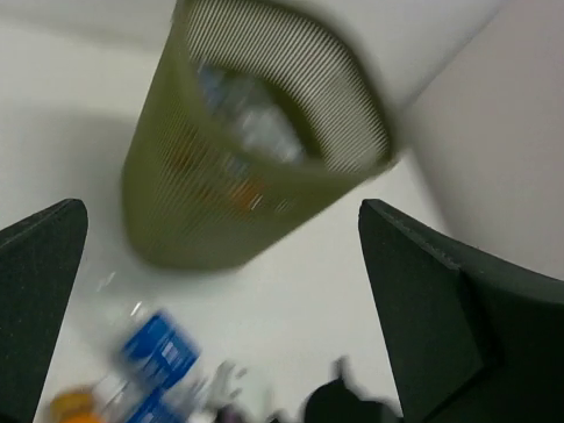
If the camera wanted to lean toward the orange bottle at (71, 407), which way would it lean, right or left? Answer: Left.
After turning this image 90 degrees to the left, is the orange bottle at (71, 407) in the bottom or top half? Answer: Bottom.
